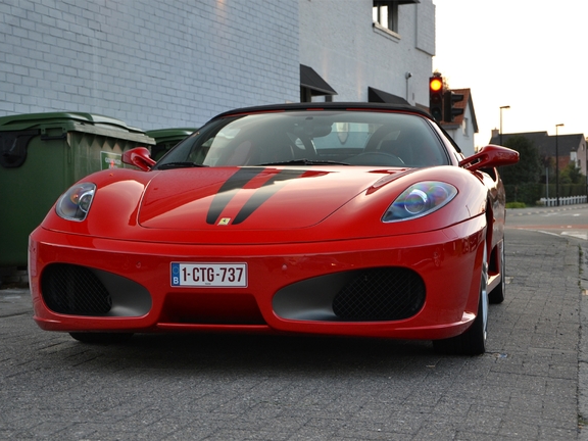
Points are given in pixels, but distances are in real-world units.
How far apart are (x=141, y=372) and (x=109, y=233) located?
61cm

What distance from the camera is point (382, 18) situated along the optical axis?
27179 millimetres

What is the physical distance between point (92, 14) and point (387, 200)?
8.81 metres

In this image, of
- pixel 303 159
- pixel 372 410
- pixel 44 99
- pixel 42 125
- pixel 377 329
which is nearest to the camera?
pixel 372 410

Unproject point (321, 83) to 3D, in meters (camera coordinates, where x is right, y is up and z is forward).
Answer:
(0.62, 3.16, 20.90)

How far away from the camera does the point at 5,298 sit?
7.49m

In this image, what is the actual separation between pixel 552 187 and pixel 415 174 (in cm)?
6509

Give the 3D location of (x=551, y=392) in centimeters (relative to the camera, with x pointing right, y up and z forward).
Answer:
(100, -67, 352)

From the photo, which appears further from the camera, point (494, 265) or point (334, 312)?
point (494, 265)

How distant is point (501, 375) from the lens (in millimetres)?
3851

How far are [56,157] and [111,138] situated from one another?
0.82 meters

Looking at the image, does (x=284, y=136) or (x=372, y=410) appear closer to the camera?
(x=372, y=410)

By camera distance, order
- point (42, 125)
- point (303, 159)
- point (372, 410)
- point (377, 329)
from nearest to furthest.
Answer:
1. point (372, 410)
2. point (377, 329)
3. point (303, 159)
4. point (42, 125)

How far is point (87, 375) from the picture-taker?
12.6ft

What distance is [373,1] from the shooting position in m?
25.8

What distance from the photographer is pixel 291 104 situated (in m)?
5.56

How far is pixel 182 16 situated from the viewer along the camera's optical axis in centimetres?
1412

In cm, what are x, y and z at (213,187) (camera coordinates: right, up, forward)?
(-37, 15, 422)

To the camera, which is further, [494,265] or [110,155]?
[110,155]

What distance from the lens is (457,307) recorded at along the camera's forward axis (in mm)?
3838

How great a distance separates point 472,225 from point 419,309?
1.59 ft

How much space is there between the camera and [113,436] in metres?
2.80

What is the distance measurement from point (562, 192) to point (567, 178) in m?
10.6
